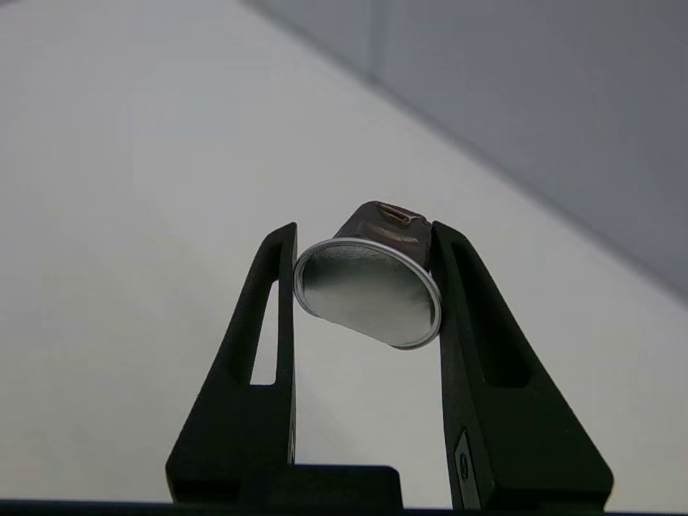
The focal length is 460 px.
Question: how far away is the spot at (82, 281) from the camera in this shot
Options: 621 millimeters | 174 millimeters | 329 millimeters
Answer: 329 millimeters

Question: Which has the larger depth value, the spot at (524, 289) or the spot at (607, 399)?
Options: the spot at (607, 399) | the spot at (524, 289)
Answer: the spot at (524, 289)

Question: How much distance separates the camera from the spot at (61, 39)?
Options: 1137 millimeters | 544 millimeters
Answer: 544 millimeters

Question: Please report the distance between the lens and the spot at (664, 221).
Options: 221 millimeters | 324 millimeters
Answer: 324 millimeters

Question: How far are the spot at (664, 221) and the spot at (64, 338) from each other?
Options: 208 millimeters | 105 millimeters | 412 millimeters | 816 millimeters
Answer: 412 millimeters

